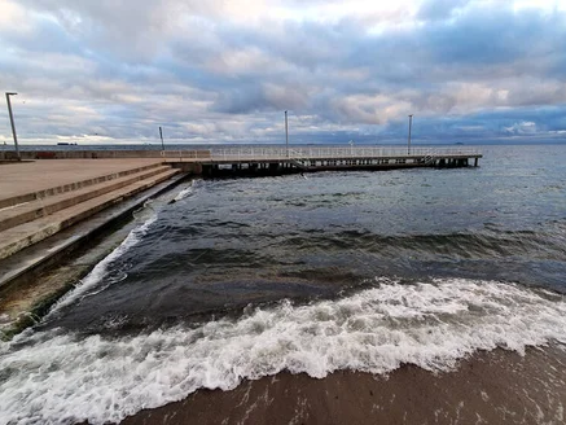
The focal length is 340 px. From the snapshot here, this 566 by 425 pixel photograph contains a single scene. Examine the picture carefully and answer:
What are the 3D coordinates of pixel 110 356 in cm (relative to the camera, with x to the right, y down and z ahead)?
(-199, 170, 424)

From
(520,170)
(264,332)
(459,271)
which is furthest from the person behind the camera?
(520,170)

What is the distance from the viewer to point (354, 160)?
38801mm

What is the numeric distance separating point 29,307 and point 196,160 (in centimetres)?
2998

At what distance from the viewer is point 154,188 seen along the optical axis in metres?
19.2

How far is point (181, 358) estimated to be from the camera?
13.5 feet

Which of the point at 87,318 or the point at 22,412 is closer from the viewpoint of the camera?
the point at 22,412

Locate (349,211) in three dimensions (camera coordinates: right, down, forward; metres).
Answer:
(2.83, -0.03, 14.04)

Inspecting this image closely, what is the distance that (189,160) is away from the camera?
1355 inches

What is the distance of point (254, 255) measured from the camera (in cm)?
826

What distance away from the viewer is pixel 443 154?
40575 millimetres

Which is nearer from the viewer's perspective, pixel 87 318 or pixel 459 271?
pixel 87 318

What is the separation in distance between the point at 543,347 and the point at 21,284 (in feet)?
26.0

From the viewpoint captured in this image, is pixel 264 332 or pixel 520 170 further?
pixel 520 170

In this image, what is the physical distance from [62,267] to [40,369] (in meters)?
3.66

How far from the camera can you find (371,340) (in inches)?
168

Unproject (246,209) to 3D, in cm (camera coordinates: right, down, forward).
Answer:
(-153, -14, 1522)

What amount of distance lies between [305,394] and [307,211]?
11.0 m

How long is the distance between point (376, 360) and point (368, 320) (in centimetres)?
93

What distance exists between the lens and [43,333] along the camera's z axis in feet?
16.1

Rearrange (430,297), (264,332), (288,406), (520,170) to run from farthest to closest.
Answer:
(520,170)
(430,297)
(264,332)
(288,406)

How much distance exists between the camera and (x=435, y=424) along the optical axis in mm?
2928

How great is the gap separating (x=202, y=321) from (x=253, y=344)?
1.04 metres
